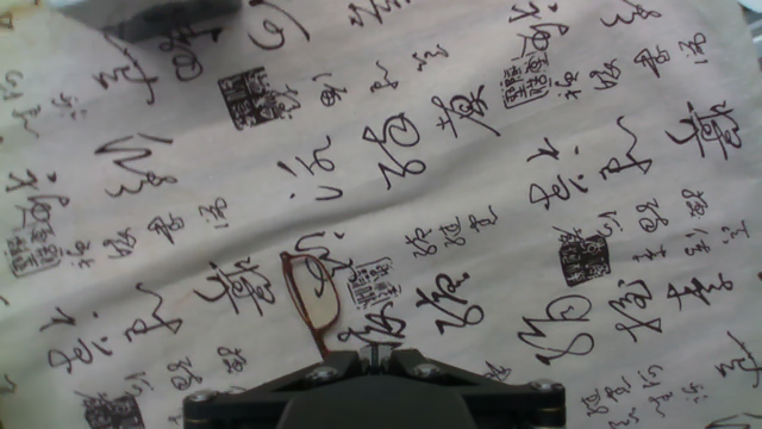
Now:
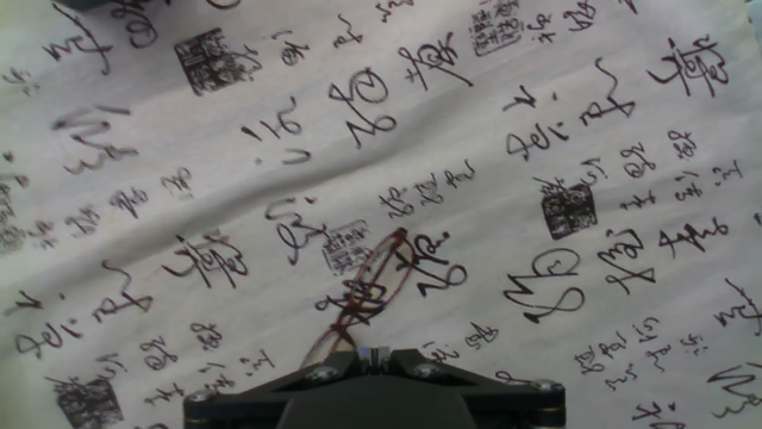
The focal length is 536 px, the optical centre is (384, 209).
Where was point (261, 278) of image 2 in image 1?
[287, 307]
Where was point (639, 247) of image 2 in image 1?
[648, 297]
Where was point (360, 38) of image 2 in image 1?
[395, 85]
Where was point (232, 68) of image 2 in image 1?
[273, 105]
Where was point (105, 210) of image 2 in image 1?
[142, 234]
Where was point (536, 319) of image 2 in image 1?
[547, 361]
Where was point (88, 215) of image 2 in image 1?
[126, 238]
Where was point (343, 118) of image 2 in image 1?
[375, 159]
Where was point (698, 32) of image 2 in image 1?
[715, 98]
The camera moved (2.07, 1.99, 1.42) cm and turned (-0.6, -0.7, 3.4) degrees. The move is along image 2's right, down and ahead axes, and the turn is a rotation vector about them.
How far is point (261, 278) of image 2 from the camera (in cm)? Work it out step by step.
Match in image 1: (287, 307)
Lens distortion: small
With the camera's turn undone = (287, 307) rotated by (0.6, 0.7, -3.4) degrees = (300, 306)
Parallax in x = 300 - 261 = 39 px
Pixels from centre = 300 - 384 = -84 px
Depth = (focal length · move right - pixels from centre · move ahead) / parallax = (536 · 2.07 - (-84) · 1.42) / 39 = (1109.52 - (-119.28)) / 39 = 1228.8 / 39 = 31.5 cm
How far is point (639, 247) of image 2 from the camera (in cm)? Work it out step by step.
Match in image 1: (648, 297)
Lens distortion: small
With the camera's turn undone = (648, 297) rotated by (0.6, 0.7, -3.4) degrees = (660, 276)
Parallax in y = 276 - 247 = 29 px
Pixels from centre = 276 - 209 = 67 px
Depth = (focal length · move down - pixels from centre · move ahead) / parallax = (536 · 1.99 - 67 · 1.42) / 29 = (1066.64 - 95.14) / 29 = 971.5 / 29 = 33.5 cm
